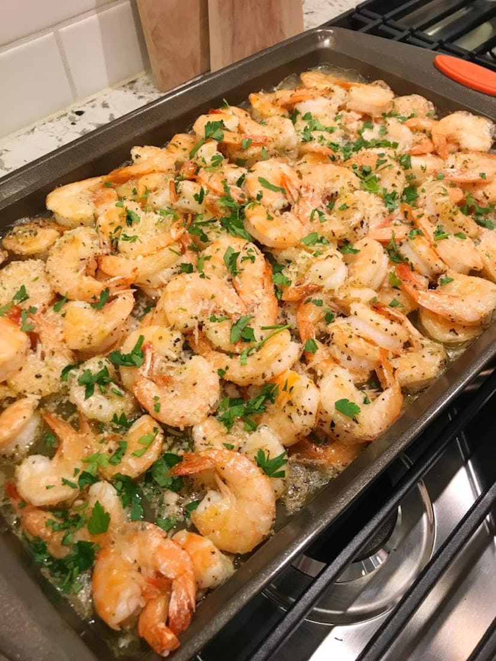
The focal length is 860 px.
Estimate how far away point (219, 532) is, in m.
0.43
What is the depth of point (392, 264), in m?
0.55
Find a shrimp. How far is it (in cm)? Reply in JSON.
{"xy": [145, 585], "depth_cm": 40.6}
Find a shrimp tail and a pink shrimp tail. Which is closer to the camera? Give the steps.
Shrimp tail: at (157, 627), depth ≈ 38.8 cm
Pink shrimp tail: at (192, 464), depth ≈ 43.8 cm
Compare the depths: 38.8 < 43.8
Closer: shrimp tail
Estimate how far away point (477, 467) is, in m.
0.54
